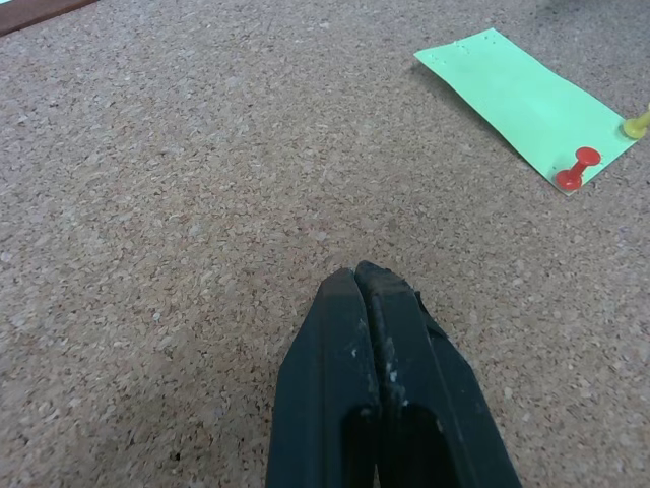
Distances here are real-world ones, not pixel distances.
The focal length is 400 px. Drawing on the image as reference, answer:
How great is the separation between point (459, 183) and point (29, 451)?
131 millimetres

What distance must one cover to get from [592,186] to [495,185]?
0.03 metres

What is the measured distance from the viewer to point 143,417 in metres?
0.09

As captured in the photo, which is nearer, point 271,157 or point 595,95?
point 271,157

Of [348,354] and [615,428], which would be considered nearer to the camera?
[348,354]

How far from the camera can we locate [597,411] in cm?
9.4

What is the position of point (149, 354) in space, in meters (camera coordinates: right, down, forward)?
(-0.041, 0.026, 0.095)

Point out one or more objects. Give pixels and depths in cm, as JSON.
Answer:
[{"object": "red pushpin", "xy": [575, 168], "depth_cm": 12.2}]

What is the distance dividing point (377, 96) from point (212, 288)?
94mm

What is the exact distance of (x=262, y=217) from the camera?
0.12 meters

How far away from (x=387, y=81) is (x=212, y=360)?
12.0 centimetres

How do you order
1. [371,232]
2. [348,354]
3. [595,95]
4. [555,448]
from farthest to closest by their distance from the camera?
[595,95] → [371,232] → [555,448] → [348,354]

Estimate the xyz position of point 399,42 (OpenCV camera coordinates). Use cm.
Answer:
(3.2, -8.7, 16.9)

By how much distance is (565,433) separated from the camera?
9.1 centimetres

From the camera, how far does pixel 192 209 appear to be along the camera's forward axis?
0.12 meters

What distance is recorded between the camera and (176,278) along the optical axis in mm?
106

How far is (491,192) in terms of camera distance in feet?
0.42

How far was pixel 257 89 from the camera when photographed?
147 mm
